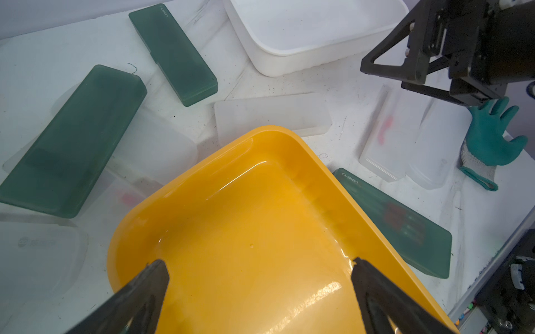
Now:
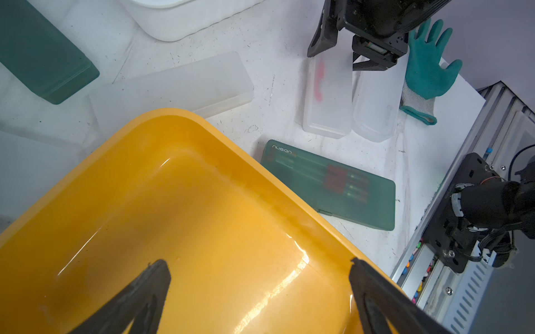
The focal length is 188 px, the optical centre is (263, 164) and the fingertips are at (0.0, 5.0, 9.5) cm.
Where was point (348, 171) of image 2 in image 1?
[407, 212]
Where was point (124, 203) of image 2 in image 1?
[218, 191]
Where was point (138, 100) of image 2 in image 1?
[245, 115]
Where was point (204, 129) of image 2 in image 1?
[300, 146]
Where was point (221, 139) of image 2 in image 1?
[313, 157]
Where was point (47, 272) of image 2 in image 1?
[164, 225]
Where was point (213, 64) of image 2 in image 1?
[302, 99]
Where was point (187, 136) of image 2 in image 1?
[278, 150]
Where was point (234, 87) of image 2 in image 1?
[315, 120]
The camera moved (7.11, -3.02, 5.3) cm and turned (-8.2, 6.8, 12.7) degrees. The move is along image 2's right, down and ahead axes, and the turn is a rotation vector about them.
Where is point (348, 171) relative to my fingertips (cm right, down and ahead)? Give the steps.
Match in image 1: (407, 212)
Lens distortion: small
Without the rotation = (407, 212) rotated by (8.2, -6.8, -12.7) degrees = (376, 155)
Shift in x = 376 - 348 = 28 px
Pixels from centre = 376 - 263 = 113 px
Depth = (focal length * move right - pixels from centre * move ahead) / shift = (188 * 7.11 - 113 * 5.3) / 28 = (1336.68 - 598.9) / 28 = 737.78 / 28 = 26.3 cm
Right of the camera = (x - centre x) * depth / focal length = (348 - 263) * 26.3 / 188 = 11.9 cm
Down from the camera = (y - centre y) * depth / focal length = (171 - 164) * 26.3 / 188 = 1.0 cm
From the fingertips = (right, down, depth) - fingertips = (11.9, 1.0, 26.3) - (0.0, 5.0, 9.5) = (11.9, -4.0, 16.8) cm
If I closed now, would that point be between the fingertips? no
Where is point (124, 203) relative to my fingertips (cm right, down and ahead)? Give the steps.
Match in image 1: (218, 191)
Lens distortion: small
Without the rotation = (218, 191) rotated by (8.2, -6.8, -12.7) degrees = (199, 176)
Shift in x = 199 - 124 = 75 px
Pixels from centre = 199 - 263 = -64 px
Depth = (focal length * move right - pixels from centre * move ahead) / shift = (188 * 7.11 - (-64) * 5.3) / 75 = (1336.68 - (-339.2)) / 75 = 1675.88 / 75 = 22.3 cm
Right of the camera ~ -16.5 cm
Down from the camera ~ 4.4 cm
From the fingertips = (right, down, depth) - fingertips = (-16.5, 4.4, 22.3) - (0.0, 5.0, 9.5) = (-16.5, -0.6, 12.8) cm
If I closed now, would that point be between the fingertips? no
